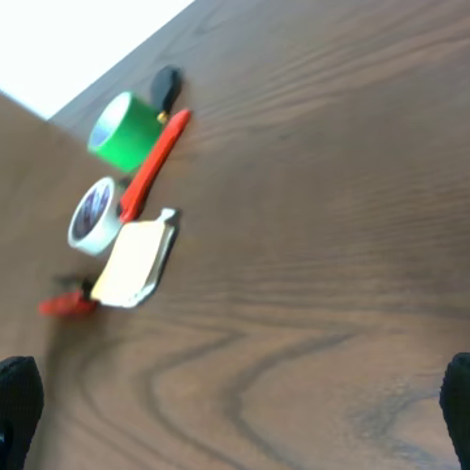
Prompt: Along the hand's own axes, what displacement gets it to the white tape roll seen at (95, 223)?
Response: The gripper should go 174 millimeters left, 129 millimeters down and 394 millimeters forward.

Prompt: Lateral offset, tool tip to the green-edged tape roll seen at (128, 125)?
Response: It comes to 129 millimeters left.

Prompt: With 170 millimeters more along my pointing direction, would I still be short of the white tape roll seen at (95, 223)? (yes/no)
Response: yes

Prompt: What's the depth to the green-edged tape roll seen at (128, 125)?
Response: Around 484 millimeters.

